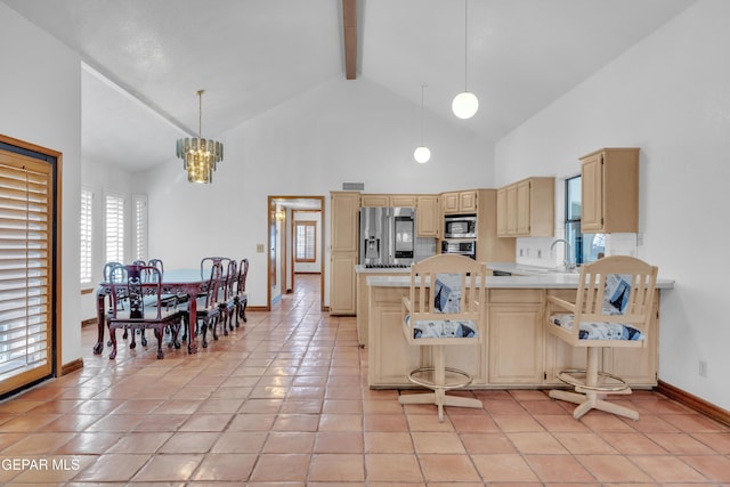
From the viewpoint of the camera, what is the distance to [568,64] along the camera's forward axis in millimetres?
4172

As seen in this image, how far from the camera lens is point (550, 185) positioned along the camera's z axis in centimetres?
497

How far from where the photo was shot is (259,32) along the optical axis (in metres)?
4.62

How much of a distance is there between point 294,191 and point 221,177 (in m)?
1.24

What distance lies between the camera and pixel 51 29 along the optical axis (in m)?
3.34

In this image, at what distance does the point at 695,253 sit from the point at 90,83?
5485 mm

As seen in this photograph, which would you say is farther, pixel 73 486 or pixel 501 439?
pixel 501 439

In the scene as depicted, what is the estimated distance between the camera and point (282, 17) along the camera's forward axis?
4562mm

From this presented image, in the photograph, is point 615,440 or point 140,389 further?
point 140,389

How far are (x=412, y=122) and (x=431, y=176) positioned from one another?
96 cm

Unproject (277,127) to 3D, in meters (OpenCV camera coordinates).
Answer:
(-1.47, -1.96, 7.16)

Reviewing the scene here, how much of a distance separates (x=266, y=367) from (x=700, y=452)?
10.3 ft

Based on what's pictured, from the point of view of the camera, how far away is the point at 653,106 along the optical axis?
131 inches

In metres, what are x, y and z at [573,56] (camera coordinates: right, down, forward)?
(1.96, -1.76, 4.02)

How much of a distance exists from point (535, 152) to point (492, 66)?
1337 mm

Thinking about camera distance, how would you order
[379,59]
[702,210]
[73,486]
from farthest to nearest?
1. [379,59]
2. [702,210]
3. [73,486]

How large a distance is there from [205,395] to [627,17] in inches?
170

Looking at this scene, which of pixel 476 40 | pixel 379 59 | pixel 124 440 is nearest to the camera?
pixel 124 440

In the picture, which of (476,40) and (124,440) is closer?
(124,440)

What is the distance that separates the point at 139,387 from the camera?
3.34m

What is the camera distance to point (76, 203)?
12.5ft

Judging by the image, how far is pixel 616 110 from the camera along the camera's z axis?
378 centimetres

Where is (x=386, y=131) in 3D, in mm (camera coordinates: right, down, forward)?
(355, -1879, 7164)
